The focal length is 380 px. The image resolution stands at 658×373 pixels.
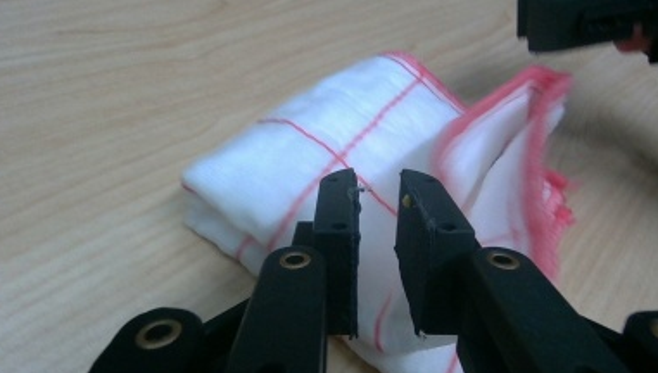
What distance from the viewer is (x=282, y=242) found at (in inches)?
4.75

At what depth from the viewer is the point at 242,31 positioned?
230 mm

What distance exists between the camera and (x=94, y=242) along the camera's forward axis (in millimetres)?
135

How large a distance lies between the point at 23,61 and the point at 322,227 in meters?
0.189

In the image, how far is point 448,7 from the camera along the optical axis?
0.311 metres

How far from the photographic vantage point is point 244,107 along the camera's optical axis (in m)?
0.190

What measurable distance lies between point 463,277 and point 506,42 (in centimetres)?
28.5

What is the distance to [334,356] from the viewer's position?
12.7 centimetres

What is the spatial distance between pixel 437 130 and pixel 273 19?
0.456 ft

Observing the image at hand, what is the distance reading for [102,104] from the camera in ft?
0.571

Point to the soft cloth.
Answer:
(337, 164)

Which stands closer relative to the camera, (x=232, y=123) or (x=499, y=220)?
(x=499, y=220)

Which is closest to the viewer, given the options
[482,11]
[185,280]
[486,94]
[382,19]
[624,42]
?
[185,280]

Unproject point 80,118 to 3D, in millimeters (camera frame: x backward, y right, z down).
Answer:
(-167, -109, -30)

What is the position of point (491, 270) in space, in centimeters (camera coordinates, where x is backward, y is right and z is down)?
(-6.8, 3.0, 1.5)

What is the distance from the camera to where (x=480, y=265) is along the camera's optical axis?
0.069m

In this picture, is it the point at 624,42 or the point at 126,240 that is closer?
the point at 126,240

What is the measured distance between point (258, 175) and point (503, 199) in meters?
0.098
